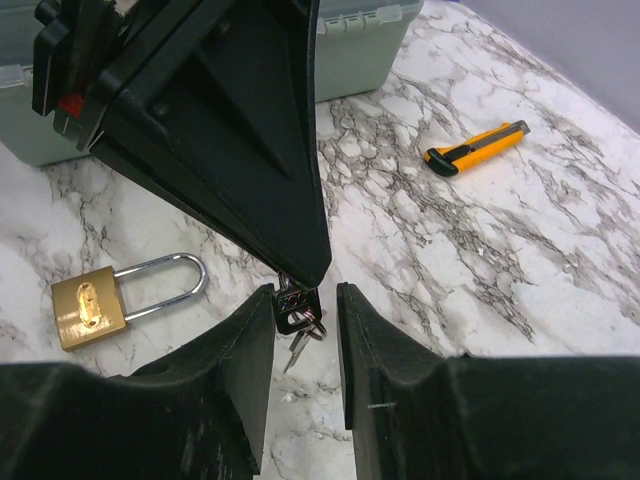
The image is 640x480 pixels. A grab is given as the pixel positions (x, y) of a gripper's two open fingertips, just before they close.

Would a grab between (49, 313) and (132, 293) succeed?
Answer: Yes

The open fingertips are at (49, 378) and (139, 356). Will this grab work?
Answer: No

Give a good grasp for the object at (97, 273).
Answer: [[97, 260], [116, 356]]

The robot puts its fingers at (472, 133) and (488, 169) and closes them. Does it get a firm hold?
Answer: Yes

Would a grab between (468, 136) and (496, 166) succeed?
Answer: Yes

